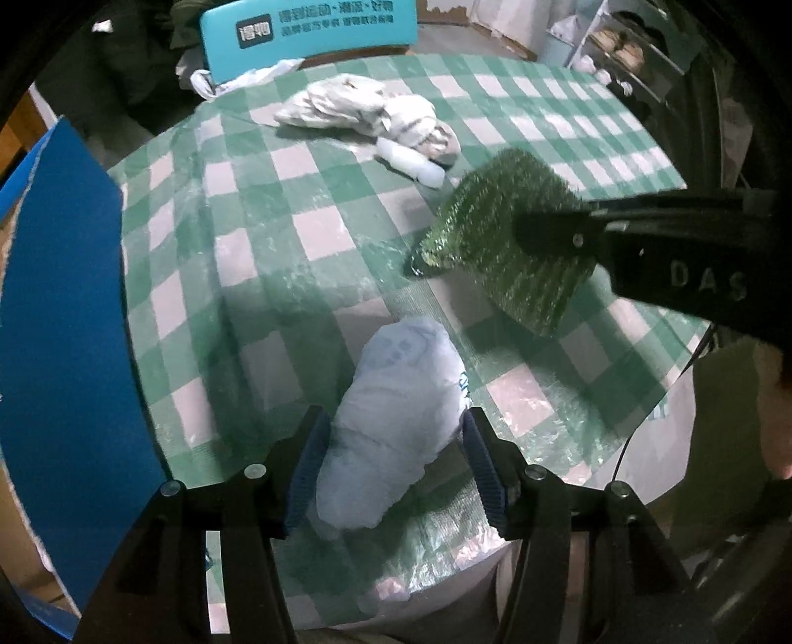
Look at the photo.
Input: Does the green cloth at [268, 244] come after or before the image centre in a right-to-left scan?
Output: after
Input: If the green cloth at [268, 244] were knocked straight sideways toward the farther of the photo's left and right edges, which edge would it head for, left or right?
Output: right
